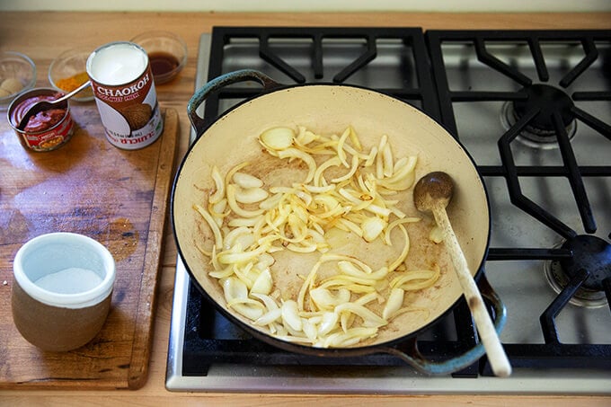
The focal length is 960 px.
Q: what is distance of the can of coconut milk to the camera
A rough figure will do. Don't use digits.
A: ninety-nine centimetres
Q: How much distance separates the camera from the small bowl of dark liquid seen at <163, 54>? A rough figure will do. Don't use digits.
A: one hundred fourteen centimetres
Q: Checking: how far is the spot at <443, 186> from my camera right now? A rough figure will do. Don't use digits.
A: ninety-nine centimetres
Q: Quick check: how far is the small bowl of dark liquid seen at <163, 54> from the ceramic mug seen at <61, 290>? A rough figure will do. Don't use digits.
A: thirty-five centimetres
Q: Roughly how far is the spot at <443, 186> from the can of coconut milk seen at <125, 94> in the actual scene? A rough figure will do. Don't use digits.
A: thirty-four centimetres
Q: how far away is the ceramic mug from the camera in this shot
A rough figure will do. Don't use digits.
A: ninety centimetres
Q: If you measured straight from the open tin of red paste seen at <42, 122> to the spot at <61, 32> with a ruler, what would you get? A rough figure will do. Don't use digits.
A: seventeen centimetres
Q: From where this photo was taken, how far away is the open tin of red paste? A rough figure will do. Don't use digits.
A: one hundred four centimetres
